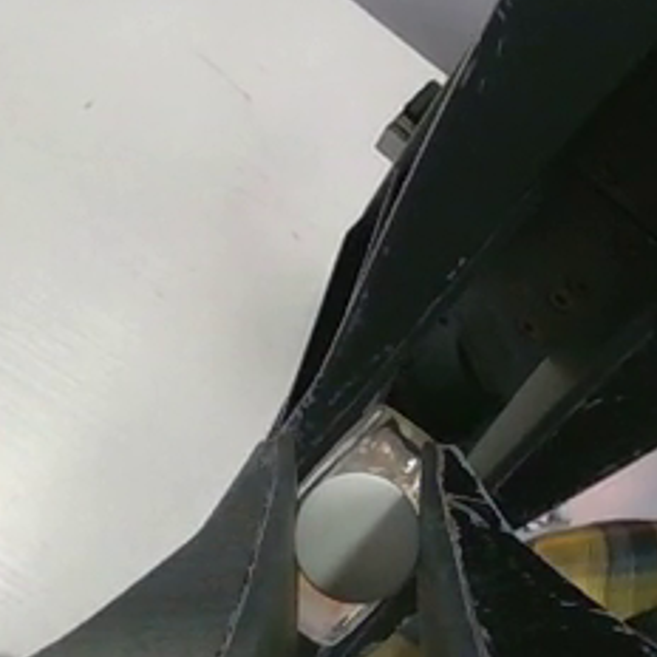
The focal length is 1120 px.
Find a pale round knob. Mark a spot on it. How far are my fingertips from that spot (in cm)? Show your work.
Where the fingertips would meet: at (362, 463), depth ≈ 14.9 cm
Pale round knob: at (358, 522), depth ≈ 14.0 cm
Forward = object depth - fingertip depth = 14.0 - 14.9 = -0.9 cm
Right of the fingertips ≈ 0.0 cm
Down from the fingertips ≈ 0.6 cm
Distance = sqrt(forward^2 + right^2 + down^2) = sqrt((-0.9)^2 + 0.0^2 + 0.6^2) = 1.1 cm
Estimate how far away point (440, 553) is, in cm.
10.5
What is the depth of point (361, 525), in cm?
14.0
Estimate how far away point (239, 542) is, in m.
0.106
